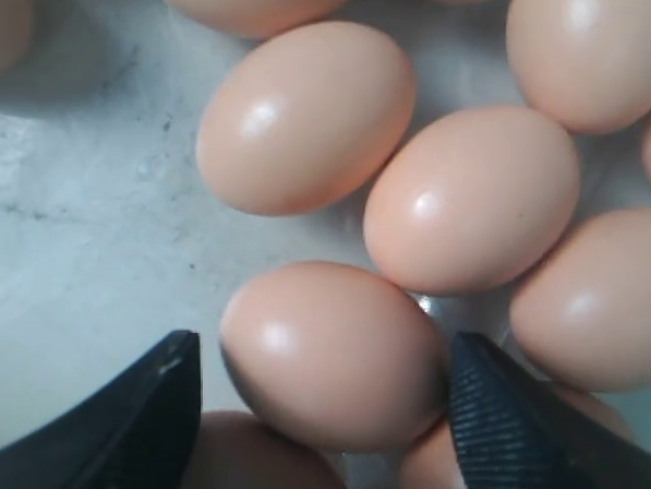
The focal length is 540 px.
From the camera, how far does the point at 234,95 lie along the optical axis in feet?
0.398

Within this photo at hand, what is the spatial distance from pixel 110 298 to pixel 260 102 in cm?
7.6

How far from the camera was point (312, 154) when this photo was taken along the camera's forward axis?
0.395 ft

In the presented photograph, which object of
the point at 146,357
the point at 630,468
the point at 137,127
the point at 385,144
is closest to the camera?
the point at 630,468

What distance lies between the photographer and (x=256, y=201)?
12.7 centimetres

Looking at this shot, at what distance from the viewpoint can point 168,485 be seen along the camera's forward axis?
0.330ft

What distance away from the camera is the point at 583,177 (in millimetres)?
160

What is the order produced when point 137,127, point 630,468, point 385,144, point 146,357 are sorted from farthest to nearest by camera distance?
point 137,127
point 385,144
point 146,357
point 630,468

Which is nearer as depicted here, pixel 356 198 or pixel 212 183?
pixel 212 183

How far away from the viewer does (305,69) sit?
118mm

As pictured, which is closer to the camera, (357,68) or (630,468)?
(630,468)

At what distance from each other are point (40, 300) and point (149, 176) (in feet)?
0.153

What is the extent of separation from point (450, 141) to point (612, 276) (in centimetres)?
4.7

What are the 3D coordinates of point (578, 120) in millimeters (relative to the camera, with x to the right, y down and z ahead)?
(61, -30, 129)

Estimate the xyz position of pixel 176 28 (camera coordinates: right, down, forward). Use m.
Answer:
(-0.043, -0.062, 0.154)

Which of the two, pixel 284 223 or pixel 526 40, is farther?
pixel 284 223

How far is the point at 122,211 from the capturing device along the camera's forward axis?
0.155 meters

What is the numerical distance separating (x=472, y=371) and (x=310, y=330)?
34 mm

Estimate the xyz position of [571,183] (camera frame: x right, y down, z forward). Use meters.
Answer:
(0.057, -0.014, 0.123)

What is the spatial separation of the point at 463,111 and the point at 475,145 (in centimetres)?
1.1

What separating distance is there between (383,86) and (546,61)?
0.041 metres

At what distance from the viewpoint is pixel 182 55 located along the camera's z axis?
15.5 centimetres

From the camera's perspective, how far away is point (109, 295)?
0.156 m
